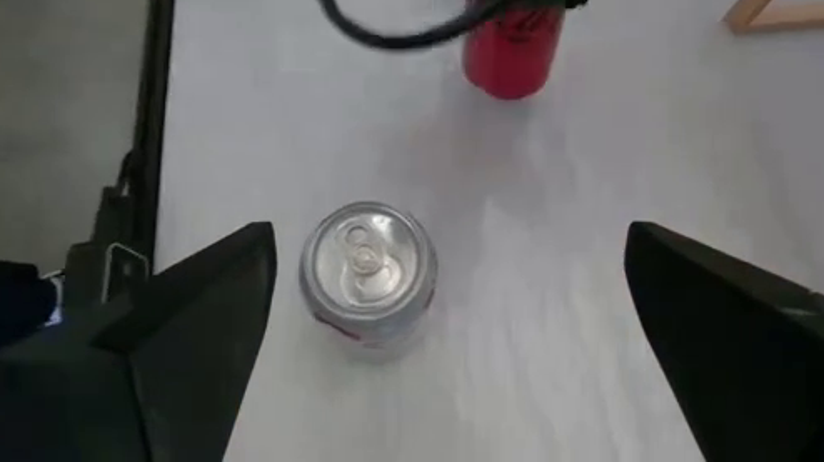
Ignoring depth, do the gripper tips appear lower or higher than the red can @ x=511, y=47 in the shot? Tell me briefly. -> In the shot, the gripper tips appear lower than the red can @ x=511, y=47.
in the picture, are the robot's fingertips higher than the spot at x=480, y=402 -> Yes.
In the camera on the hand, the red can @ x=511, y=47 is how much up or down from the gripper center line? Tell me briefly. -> Estimate: 0.2 inches up.
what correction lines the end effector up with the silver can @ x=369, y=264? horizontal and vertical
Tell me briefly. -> 1.1 inches to the left and 2.8 inches down, then it's aligned.
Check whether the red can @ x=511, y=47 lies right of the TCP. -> yes
